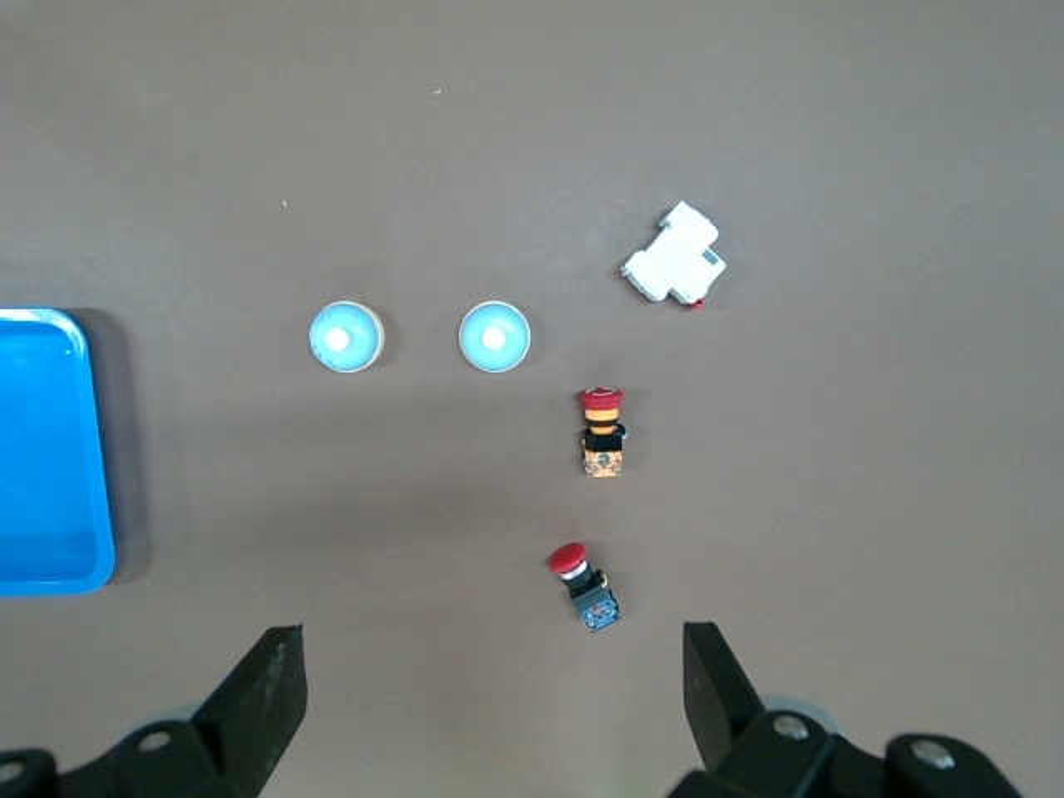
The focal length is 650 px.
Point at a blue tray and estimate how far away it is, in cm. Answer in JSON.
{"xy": [57, 544], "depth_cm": 61.3}
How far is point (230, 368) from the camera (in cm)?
59.1
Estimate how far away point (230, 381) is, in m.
0.59
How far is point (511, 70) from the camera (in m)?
0.55
